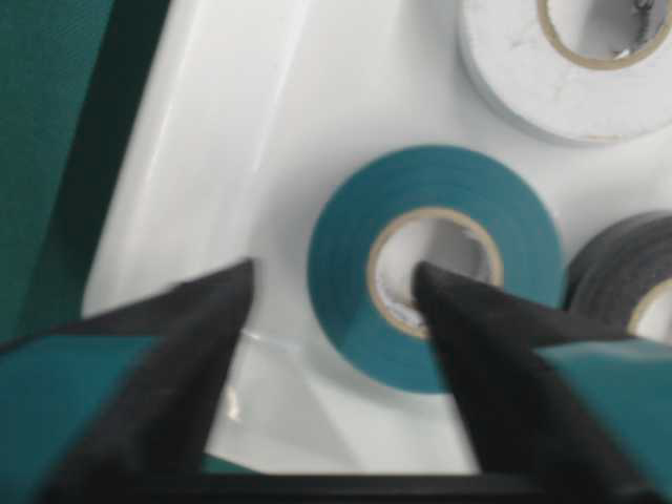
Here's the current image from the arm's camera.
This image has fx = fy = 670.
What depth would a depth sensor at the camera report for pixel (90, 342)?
10.4 cm
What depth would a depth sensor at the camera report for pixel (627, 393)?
8.8 cm
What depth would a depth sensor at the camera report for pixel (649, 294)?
18.5 cm
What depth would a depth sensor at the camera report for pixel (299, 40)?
20.3 cm
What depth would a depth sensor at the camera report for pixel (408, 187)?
18.8 cm
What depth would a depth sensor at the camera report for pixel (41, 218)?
21.6 cm
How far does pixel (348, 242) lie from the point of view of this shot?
19.0 cm
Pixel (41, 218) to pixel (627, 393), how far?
18.6 cm
